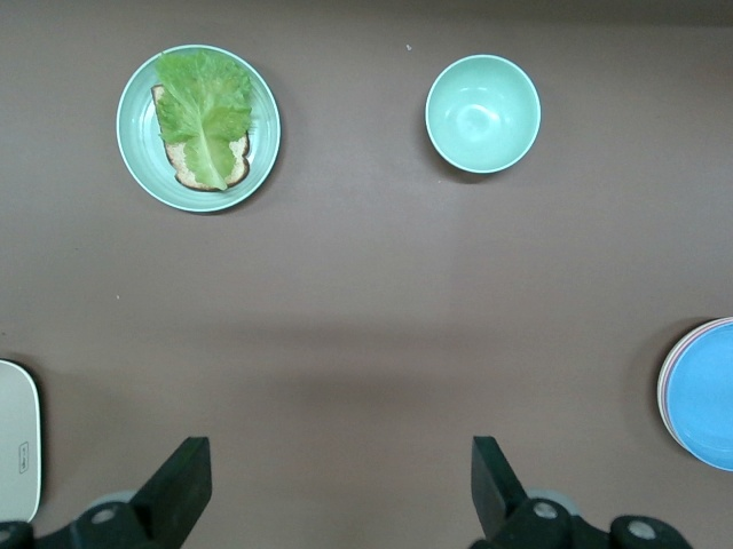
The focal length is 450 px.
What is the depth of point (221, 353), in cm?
59.1
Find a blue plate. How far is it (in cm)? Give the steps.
Location: (703, 394)
Opposite edges: (694, 328), (694, 456)
Size in the image = 456 - 328 = 128 px
Actual size ≈ 16.8 cm
Distance = focal length · actual size / size in the image = 450 · 16.8 / 128 = 59.1 cm
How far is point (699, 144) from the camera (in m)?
0.572
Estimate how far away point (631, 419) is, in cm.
60.4
